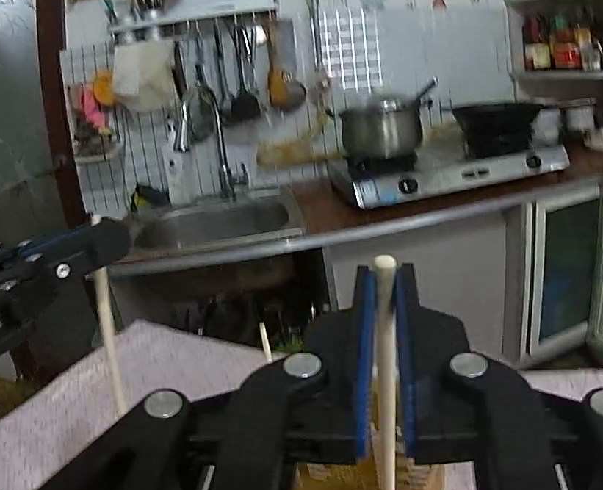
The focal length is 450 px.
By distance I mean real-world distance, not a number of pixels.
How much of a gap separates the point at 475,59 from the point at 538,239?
0.81 metres

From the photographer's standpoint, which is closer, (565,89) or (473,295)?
(473,295)

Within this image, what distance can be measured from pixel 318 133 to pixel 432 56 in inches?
20.92

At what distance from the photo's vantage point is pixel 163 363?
67.7cm

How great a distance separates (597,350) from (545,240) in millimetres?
535

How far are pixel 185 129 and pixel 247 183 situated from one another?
0.32m

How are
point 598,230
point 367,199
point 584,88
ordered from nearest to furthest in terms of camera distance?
1. point 367,199
2. point 598,230
3. point 584,88

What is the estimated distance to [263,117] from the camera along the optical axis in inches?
59.22

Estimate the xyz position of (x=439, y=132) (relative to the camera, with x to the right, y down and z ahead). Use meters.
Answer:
(0.527, -0.426, 1.637)

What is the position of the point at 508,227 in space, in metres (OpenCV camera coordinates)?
(0.616, -0.039, 1.256)

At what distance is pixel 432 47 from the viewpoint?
154.1cm

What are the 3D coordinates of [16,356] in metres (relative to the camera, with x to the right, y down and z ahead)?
(-1.341, 0.577, 1.770)

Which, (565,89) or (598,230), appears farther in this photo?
(565,89)

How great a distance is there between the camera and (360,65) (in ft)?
4.98

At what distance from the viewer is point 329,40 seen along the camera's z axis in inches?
57.90

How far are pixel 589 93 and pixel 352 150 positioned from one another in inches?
45.76

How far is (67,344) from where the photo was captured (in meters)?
1.78

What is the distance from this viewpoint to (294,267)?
1268 millimetres

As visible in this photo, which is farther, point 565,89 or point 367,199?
point 565,89

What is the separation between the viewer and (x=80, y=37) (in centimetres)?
135.4

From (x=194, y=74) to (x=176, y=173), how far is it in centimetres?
33.8

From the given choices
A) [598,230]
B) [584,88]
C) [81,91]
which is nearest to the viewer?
[598,230]

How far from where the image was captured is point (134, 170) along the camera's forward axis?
154.6cm
